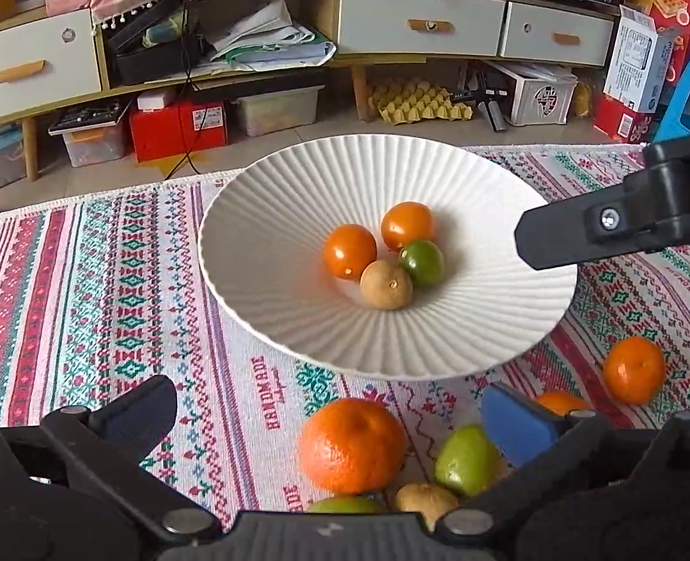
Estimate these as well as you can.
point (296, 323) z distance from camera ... 221 millimeters
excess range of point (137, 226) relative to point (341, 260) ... 51 millimeters
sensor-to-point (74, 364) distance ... 226 millimeters
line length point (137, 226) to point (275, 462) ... 201 millimeters
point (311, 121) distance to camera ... 1190 millimeters
